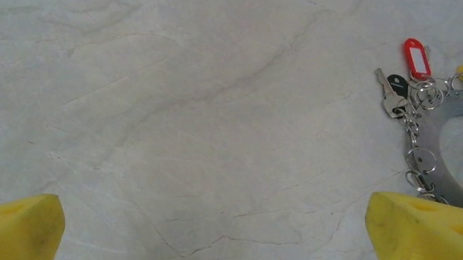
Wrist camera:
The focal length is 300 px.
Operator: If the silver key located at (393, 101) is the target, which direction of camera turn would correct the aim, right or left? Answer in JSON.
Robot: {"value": "right"}
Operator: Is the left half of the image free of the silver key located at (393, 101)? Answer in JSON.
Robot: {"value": "yes"}
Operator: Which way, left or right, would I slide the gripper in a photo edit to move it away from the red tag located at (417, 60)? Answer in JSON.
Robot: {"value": "left"}
